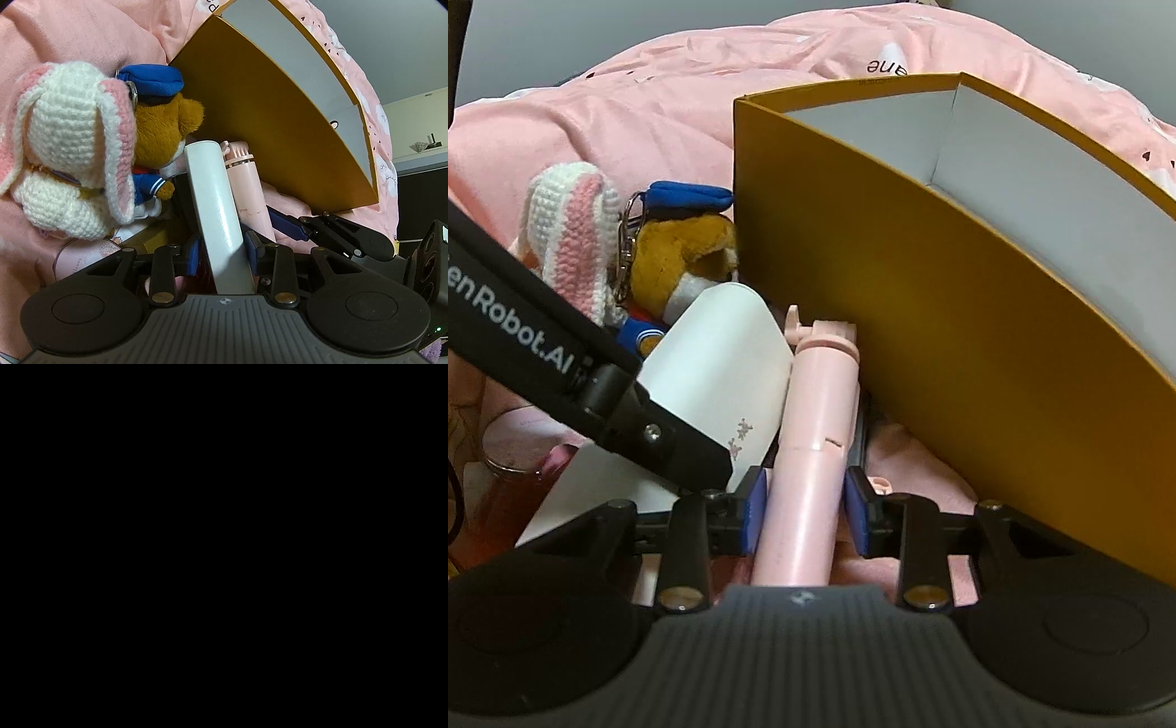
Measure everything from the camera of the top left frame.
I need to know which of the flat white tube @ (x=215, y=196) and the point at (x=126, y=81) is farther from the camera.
The flat white tube @ (x=215, y=196), it's more distant.
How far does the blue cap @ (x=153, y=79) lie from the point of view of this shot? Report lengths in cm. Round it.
Around 11 cm.
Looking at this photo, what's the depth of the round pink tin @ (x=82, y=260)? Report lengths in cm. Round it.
Depth: 13 cm.
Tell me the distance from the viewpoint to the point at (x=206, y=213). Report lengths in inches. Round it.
About 5 in.
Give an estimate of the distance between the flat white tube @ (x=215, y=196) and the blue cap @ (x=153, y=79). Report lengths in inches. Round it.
~3 in
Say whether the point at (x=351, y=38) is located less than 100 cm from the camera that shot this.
no
